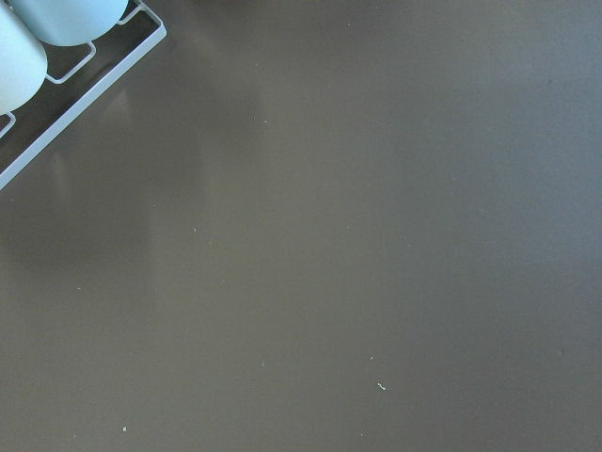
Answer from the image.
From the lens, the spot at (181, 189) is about 36.3 cm away.
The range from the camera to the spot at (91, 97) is 36.1 cm.
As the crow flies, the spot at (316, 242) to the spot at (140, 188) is 15.2 cm.
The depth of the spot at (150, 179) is 36.3 cm.
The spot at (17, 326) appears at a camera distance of 34.3 cm.
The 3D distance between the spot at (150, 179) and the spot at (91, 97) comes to 8.3 cm.
